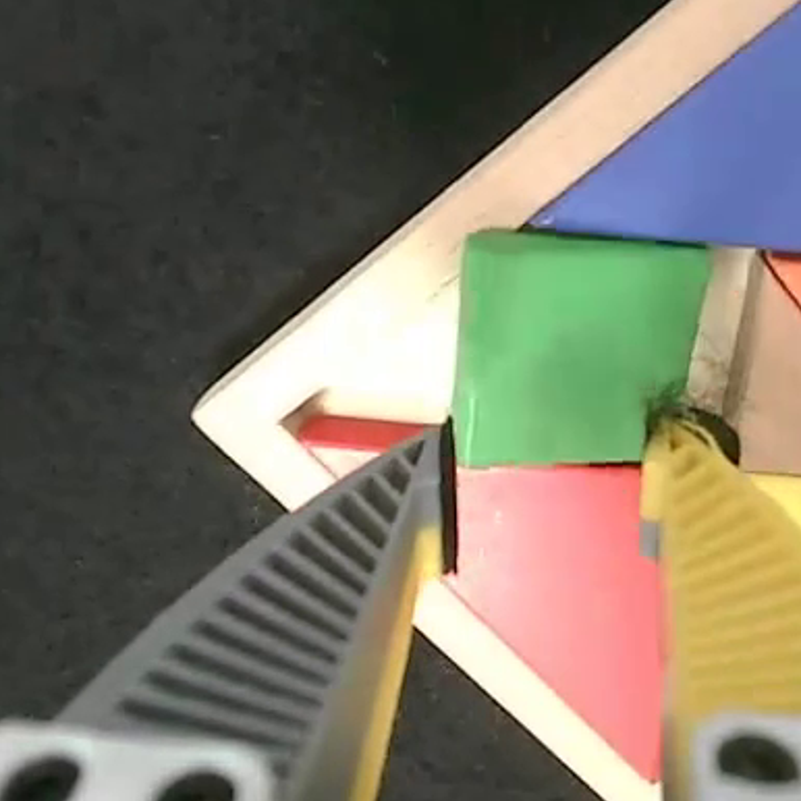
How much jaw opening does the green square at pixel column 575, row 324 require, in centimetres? Approximately 3.3 centimetres
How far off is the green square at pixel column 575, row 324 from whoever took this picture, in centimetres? Approximately 12.9 centimetres
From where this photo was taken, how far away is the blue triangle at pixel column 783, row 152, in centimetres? Approximately 12.5 centimetres
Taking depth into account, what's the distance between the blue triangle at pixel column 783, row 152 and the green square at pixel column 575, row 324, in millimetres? Approximately 36 millimetres
